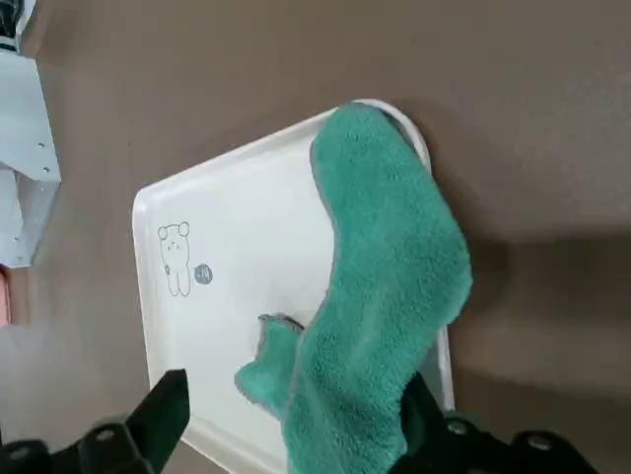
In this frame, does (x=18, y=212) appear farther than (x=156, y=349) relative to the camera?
Yes

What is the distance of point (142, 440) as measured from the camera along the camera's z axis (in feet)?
0.345

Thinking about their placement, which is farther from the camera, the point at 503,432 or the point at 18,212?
the point at 18,212

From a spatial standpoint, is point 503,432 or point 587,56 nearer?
point 587,56

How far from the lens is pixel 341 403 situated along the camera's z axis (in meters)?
0.156

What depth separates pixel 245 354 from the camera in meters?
0.269

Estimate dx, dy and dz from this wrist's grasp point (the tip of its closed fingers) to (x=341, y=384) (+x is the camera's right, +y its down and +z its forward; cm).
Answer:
(1.9, 0.5, 0.1)

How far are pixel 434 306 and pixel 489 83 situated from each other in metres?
0.086

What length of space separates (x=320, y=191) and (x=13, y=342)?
1.318m

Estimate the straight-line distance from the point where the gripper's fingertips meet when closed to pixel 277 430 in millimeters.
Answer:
117

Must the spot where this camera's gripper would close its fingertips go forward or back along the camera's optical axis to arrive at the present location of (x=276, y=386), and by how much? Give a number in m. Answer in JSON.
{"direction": "forward", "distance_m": 0.059}

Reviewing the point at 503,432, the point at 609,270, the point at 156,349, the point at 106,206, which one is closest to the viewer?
the point at 609,270

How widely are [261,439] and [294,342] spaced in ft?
0.313

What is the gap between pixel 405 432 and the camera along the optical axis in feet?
0.414

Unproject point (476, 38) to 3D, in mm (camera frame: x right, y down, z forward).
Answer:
(61, -76, 144)

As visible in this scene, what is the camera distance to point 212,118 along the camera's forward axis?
0.276 metres

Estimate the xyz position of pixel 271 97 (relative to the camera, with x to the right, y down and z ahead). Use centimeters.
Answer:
(-2.7, -8.5, 22.9)

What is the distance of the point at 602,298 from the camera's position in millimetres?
122

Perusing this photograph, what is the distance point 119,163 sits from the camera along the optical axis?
16.26 inches

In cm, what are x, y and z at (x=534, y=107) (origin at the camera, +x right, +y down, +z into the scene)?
(7.6, -4.6, 13.2)

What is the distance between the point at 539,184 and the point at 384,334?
0.076m

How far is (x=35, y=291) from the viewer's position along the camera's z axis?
80.3 cm

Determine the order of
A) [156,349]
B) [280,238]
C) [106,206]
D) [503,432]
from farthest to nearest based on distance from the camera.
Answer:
[106,206], [156,349], [280,238], [503,432]

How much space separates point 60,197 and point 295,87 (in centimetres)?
55.1

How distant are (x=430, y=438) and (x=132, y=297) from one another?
394 millimetres

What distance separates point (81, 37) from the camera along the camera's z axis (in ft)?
1.541

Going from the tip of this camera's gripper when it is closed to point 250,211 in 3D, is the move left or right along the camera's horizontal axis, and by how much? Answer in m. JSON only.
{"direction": "left", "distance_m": 0.034}
